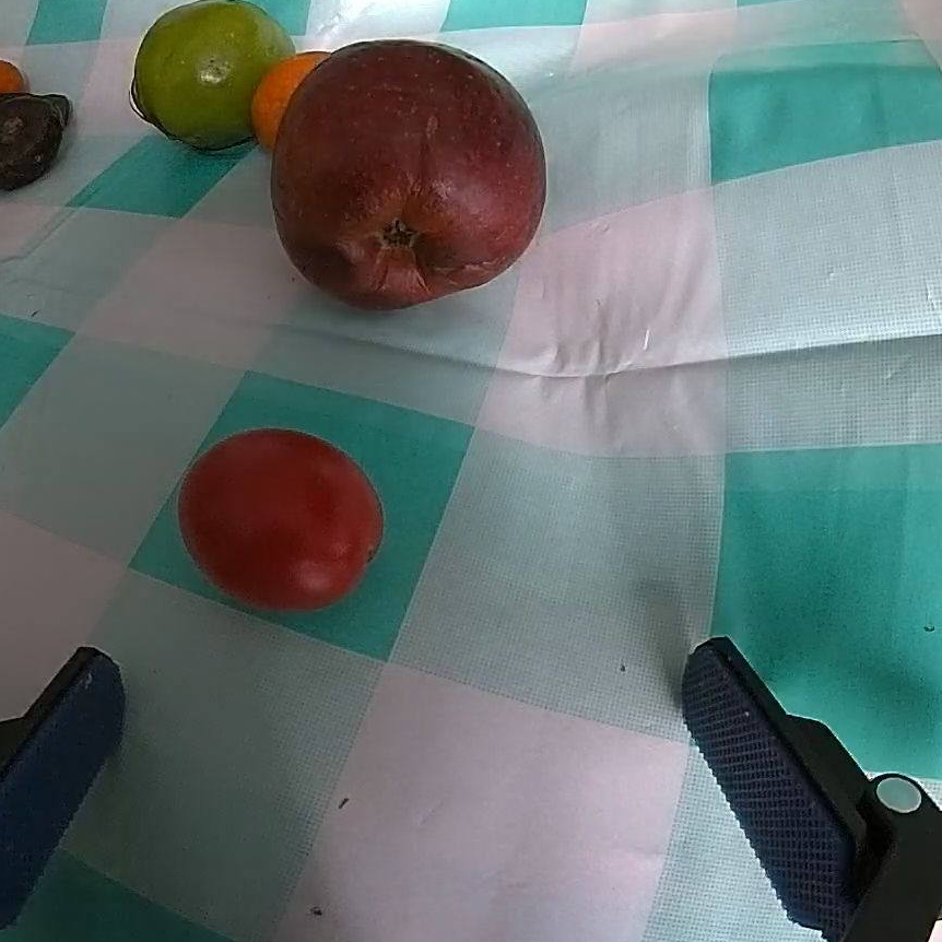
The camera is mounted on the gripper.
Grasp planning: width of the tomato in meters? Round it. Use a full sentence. The tomato is approximately 0.03 m in width.
